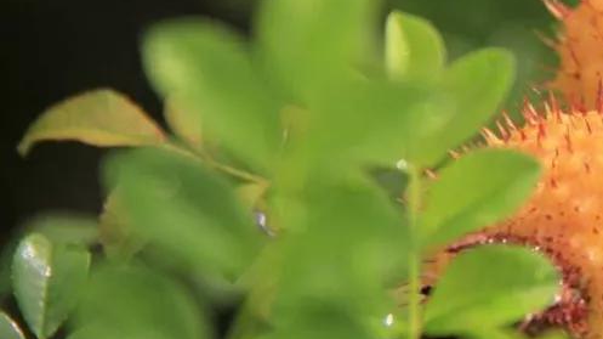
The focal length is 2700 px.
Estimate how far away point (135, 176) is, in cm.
16.3
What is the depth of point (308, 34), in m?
0.163
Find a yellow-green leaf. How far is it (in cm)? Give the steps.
Pixel: (95, 123)
Endpoints: (28, 126), (153, 120)
Apparent size = √((153 − 28)² + (126 − 120)²) = 125 px
True size ≈ 1.1 cm
Distance = focal length × true size ÷ apparent size = 2700 × 1.1 ÷ 125 = 23.8 cm
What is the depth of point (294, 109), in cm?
16.6
